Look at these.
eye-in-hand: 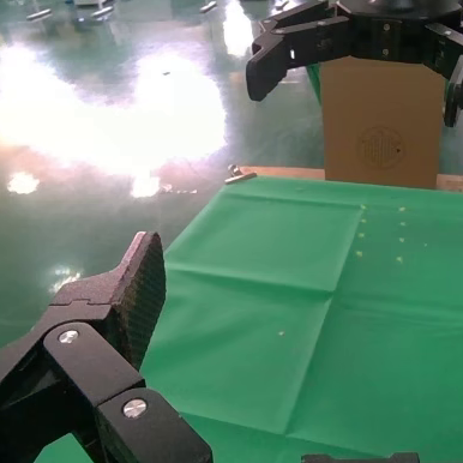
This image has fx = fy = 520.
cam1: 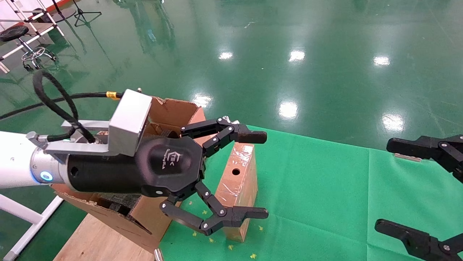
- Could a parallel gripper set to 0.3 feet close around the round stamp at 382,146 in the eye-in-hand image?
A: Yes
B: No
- B
